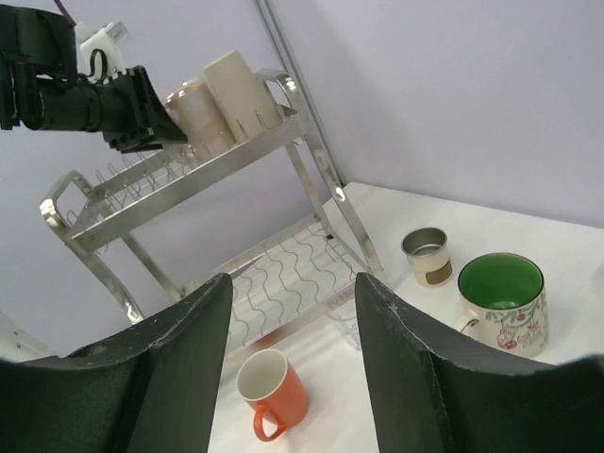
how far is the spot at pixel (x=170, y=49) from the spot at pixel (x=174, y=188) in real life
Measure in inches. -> About 17.9 in, straight-line.
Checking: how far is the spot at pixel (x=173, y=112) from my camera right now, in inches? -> Its depth is about 22.4 in.
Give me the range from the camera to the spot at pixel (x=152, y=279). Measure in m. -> The spot at pixel (x=152, y=279) sits about 0.876 m away.
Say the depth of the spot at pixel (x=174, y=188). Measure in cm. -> 49.2 cm.
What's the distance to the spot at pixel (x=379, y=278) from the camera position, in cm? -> Looks like 65.8 cm.
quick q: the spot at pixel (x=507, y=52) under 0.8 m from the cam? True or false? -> true
